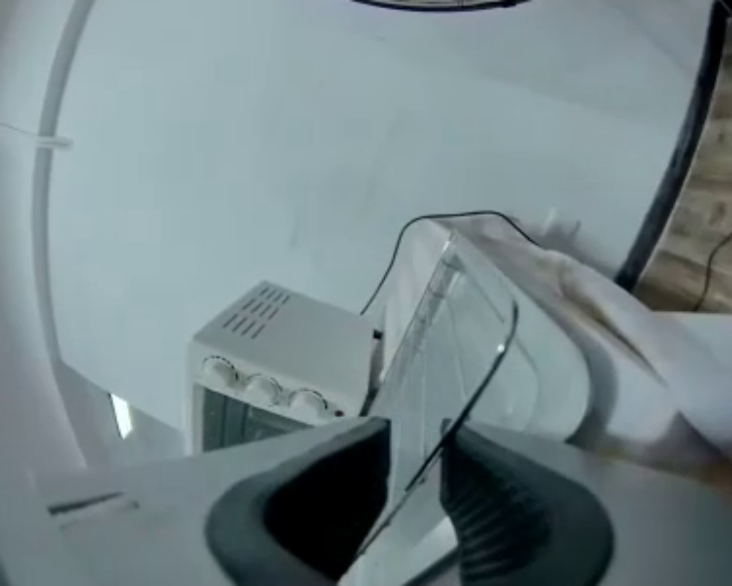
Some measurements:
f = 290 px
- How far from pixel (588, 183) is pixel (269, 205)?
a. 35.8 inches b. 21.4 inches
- a.
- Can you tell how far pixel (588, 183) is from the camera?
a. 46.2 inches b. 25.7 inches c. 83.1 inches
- b.
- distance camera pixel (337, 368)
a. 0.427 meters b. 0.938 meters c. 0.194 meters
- a.
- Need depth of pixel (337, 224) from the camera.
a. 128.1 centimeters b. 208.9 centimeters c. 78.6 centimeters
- c.
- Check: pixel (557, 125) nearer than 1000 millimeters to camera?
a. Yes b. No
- a.
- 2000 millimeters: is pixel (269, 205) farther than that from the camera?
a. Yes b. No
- b.
